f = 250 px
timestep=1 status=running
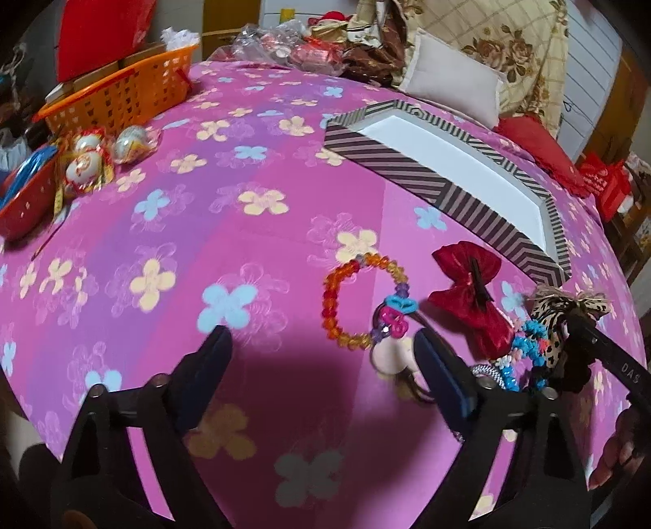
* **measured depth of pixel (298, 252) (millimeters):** 183
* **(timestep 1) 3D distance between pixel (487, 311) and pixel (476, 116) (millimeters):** 878
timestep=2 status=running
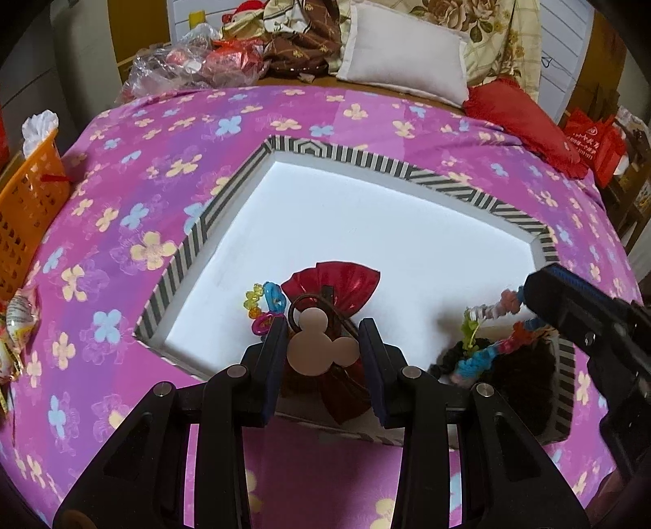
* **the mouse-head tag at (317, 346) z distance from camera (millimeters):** 116
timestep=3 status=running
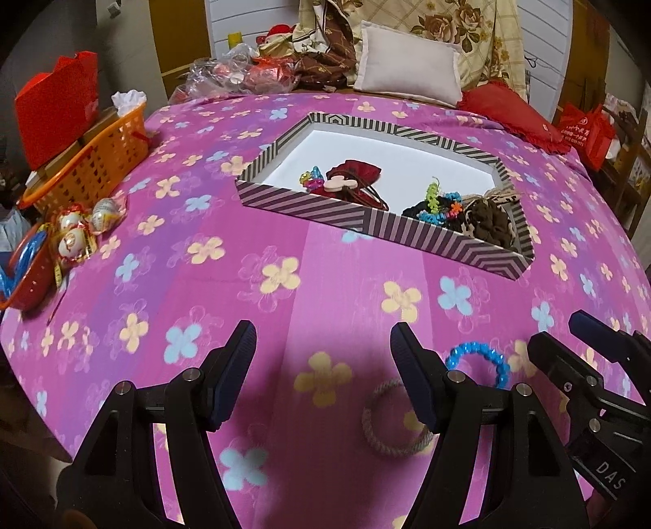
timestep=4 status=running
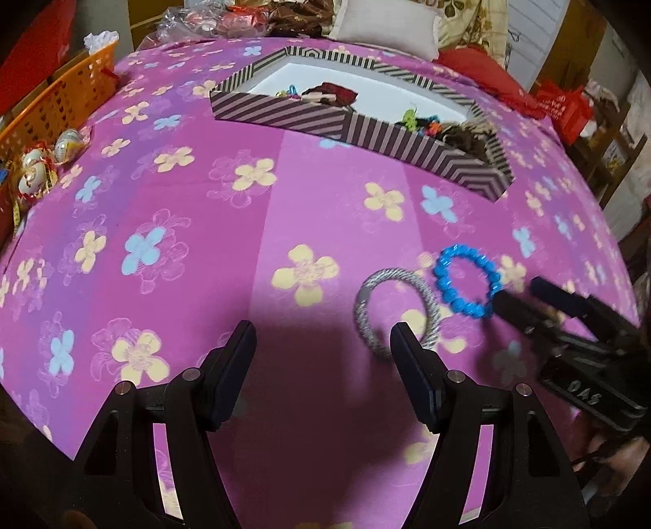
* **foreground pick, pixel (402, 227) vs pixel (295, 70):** pixel (402, 227)
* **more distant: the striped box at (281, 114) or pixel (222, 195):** striped box at (281, 114)
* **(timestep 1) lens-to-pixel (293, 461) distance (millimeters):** 102
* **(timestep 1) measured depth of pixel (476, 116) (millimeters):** 655
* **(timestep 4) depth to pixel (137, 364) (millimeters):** 113
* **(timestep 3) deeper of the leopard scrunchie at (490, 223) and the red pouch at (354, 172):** red pouch
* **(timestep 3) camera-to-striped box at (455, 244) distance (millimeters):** 210
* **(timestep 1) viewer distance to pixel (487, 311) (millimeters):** 146
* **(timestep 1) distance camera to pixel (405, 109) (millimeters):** 370
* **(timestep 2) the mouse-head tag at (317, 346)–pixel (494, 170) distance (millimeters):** 389
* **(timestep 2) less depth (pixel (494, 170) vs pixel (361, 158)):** pixel (361, 158)
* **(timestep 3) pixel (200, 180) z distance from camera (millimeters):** 320
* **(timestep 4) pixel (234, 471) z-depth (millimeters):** 96
